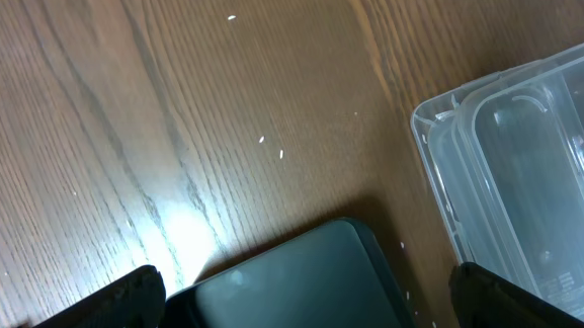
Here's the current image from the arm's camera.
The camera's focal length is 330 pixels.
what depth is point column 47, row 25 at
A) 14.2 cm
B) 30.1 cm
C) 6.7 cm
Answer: B)
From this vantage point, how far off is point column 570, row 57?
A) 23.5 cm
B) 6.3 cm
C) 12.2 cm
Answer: A)
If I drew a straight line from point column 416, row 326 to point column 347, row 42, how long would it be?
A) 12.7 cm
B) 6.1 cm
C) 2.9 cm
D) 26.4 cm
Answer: D)
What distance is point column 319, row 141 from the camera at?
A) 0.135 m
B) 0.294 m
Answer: B)
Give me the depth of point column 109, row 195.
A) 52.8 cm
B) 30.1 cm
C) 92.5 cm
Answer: B)
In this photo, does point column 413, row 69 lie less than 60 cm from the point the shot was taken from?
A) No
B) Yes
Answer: B)
